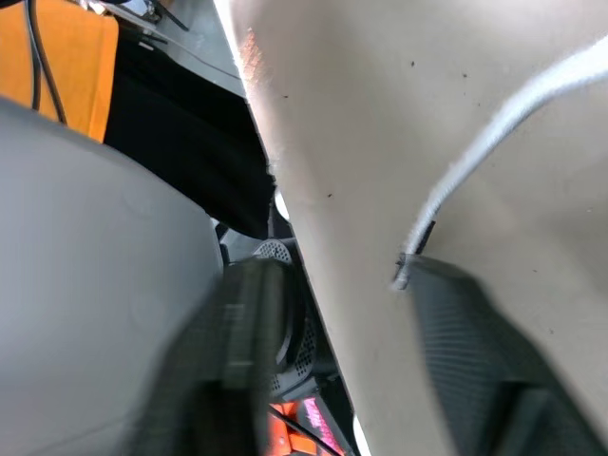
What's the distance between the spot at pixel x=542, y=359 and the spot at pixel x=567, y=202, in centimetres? about 5 cm
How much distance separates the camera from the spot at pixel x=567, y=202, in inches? about 4 in
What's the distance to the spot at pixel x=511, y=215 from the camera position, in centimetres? about 10 cm
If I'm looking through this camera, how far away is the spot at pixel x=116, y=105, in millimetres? about 543 mm
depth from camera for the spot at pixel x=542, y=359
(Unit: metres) about 0.06 m
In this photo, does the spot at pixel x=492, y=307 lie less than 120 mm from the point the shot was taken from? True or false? true
